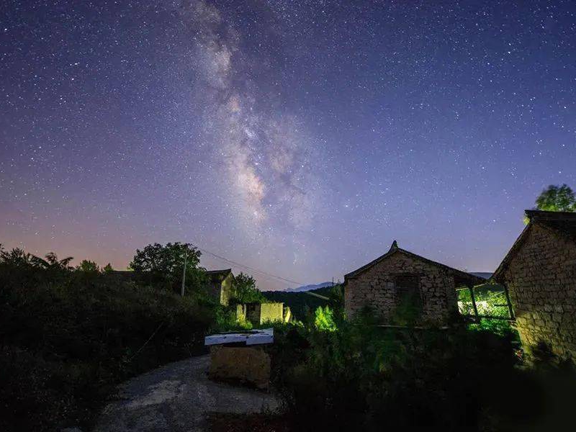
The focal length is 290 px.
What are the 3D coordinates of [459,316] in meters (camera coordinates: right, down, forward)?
(1.93, 1.13, 3.32)

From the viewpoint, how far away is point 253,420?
6.77m

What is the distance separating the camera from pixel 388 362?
13.8ft

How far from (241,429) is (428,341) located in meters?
5.02

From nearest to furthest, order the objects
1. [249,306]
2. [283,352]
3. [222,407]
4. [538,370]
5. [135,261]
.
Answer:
[538,370] → [222,407] → [283,352] → [135,261] → [249,306]

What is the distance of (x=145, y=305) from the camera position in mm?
13919

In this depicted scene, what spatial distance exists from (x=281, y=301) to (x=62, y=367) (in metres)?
41.2

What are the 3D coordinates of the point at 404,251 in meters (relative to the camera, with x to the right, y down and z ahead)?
(7.16, 2.23, 18.19)

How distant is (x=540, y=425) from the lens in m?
1.78

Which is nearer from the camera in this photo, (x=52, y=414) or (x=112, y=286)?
(x=52, y=414)

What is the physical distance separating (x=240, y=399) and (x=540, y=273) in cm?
1104

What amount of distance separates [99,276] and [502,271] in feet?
62.6

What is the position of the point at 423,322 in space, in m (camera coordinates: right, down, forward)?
(1.84, 1.46, 4.03)

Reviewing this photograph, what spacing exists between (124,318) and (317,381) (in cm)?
956

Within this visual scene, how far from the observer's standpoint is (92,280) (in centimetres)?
1377

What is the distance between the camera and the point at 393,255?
1848 centimetres

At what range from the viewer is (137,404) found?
738cm

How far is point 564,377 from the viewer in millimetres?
1824

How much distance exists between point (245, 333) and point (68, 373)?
5.60m

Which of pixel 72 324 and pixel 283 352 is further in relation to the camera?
pixel 283 352

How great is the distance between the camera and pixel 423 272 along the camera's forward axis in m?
17.6

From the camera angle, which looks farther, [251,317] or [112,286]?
[251,317]

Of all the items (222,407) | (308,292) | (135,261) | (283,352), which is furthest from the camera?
(308,292)
